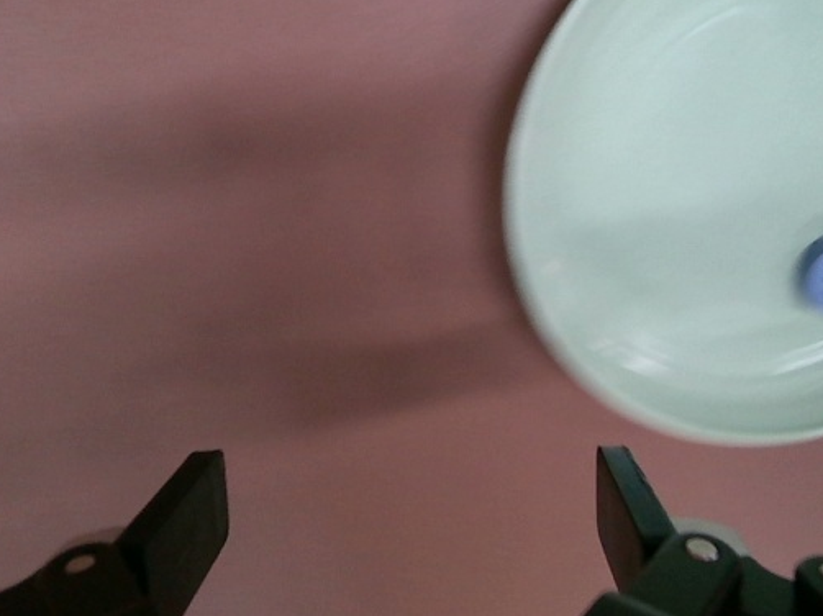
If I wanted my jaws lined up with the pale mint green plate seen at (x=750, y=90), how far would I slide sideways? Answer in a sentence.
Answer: The left/right displacement of the pale mint green plate seen at (x=750, y=90) relative to the tool tip is 11.4 cm right.
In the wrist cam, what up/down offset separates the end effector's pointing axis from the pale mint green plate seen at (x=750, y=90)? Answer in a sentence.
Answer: The up/down move of the end effector in its own frame that lines it up with the pale mint green plate seen at (x=750, y=90) is 10.0 cm up.
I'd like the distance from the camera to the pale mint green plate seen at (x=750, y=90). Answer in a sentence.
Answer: Along the camera's viewing axis, the pale mint green plate seen at (x=750, y=90) is 21.9 cm out.
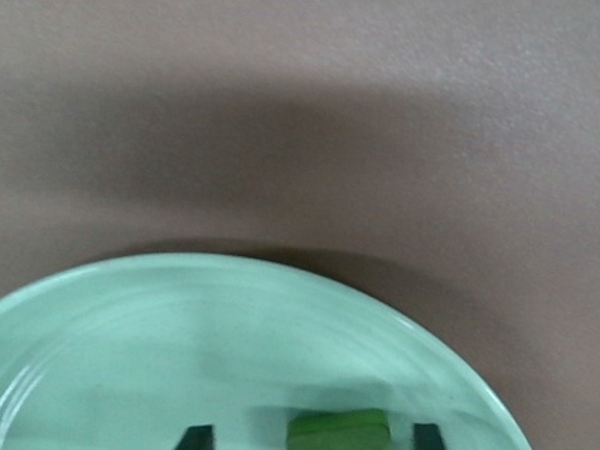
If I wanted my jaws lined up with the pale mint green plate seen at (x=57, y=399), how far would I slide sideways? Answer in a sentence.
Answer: The left/right displacement of the pale mint green plate seen at (x=57, y=399) relative to the tool tip is 8.0 cm left.
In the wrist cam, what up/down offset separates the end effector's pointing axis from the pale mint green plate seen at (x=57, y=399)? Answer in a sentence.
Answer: The up/down move of the end effector in its own frame that lines it up with the pale mint green plate seen at (x=57, y=399) is 1.3 cm up.
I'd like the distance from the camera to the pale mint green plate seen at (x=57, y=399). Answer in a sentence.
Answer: Along the camera's viewing axis, the pale mint green plate seen at (x=57, y=399) is 16.9 cm out.
